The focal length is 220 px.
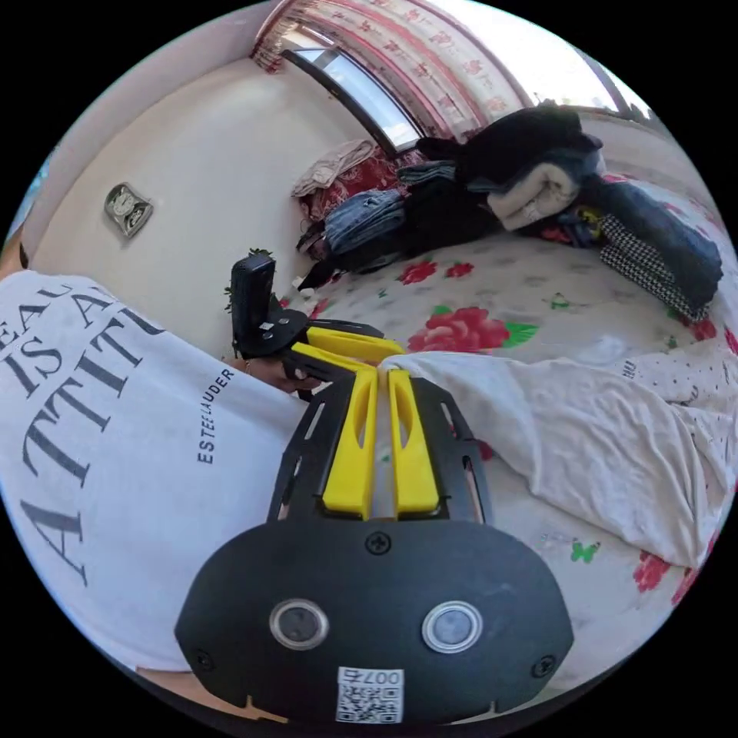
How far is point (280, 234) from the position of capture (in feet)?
4.161

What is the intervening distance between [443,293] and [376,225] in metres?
0.407

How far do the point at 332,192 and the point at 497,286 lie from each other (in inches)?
48.01

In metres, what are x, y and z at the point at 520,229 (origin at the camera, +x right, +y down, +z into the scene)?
(0.450, -0.444, 0.466)

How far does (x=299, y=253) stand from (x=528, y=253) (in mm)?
1464

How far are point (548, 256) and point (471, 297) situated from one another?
0.254 meters

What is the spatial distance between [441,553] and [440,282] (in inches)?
25.33

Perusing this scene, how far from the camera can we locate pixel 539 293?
357 millimetres

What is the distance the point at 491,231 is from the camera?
0.577 meters

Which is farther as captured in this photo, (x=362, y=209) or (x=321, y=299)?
(x=321, y=299)

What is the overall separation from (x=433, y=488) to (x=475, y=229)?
80.3cm

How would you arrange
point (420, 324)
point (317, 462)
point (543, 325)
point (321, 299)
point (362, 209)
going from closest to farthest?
point (317, 462)
point (543, 325)
point (420, 324)
point (362, 209)
point (321, 299)

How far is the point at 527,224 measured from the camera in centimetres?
41.8

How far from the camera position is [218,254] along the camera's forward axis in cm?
108.9

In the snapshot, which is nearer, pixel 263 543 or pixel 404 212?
pixel 263 543

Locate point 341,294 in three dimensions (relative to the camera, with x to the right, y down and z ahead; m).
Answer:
(-0.132, -0.369, 0.925)

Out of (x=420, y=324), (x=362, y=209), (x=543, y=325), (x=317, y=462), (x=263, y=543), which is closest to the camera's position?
(x=263, y=543)

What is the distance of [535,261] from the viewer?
406 mm

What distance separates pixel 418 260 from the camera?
0.729 m

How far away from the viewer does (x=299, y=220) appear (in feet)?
4.215

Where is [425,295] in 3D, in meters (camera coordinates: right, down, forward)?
(0.152, -0.229, 0.572)

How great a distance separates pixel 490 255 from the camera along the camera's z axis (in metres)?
0.517

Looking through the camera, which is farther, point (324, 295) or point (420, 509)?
point (324, 295)
